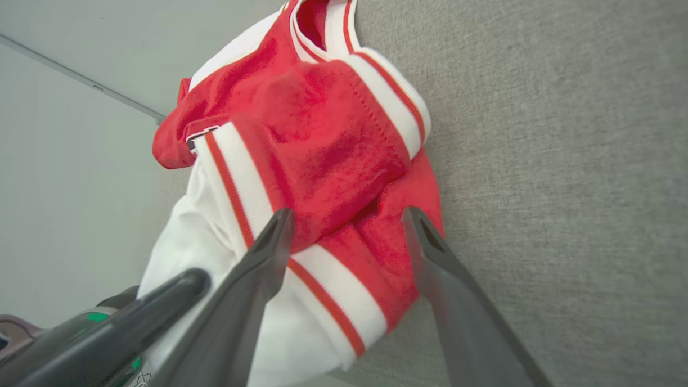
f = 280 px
Input: Quick one: depth of the grey cushion at <569, 160>? [inches] Answer in JSON.
Output: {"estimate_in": 3.7}
Input: What distance is the rumpled red-and-white garment at <327, 143> from the camera at? [inches] Answer in JSON.
Output: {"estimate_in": 4.3}
Input: If you measured from the camera, would the point at <85, 36> or the point at <76, 126> be closer? Answer in JSON.
Output: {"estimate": "point at <85, 36>"}
